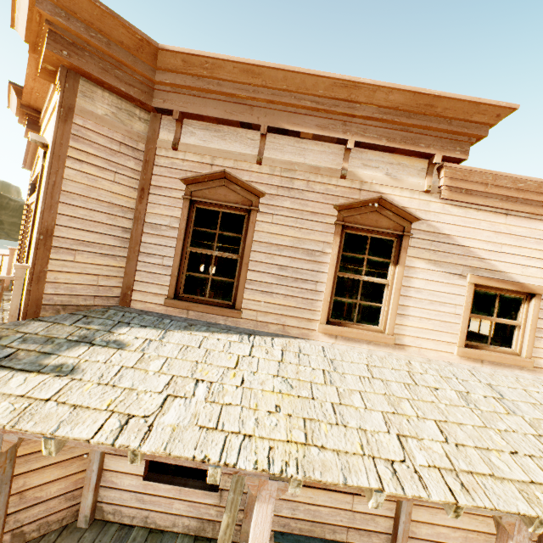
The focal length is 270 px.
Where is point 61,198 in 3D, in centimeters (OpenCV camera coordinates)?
(-295, -102, 381)

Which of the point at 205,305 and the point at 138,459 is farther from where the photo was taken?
the point at 205,305

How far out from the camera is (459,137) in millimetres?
4250

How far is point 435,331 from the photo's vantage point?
451cm

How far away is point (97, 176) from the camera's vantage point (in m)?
4.07

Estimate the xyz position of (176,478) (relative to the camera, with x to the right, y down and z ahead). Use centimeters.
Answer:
(-162, 355, 465)

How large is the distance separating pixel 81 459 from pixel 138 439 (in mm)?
3250

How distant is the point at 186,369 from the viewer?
325cm

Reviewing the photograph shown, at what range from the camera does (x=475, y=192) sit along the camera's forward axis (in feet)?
14.5

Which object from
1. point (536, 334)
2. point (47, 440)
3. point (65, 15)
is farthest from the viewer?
point (536, 334)

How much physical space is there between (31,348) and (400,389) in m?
4.54

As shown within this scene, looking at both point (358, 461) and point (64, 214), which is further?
point (64, 214)

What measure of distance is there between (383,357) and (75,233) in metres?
5.03

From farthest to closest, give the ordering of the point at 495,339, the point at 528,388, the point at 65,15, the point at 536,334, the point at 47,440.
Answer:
the point at 495,339 → the point at 536,334 → the point at 528,388 → the point at 65,15 → the point at 47,440

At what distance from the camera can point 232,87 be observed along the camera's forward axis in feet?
13.6

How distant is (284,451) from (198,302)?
274cm

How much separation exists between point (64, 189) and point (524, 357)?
7589 millimetres

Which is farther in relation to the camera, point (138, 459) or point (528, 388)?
point (528, 388)

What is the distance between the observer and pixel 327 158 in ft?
14.8

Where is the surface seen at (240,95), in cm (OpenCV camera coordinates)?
(-47, -270, 416)

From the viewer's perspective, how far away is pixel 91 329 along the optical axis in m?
3.71

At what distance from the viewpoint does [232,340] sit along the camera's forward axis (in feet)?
13.3

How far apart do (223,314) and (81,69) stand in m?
3.94
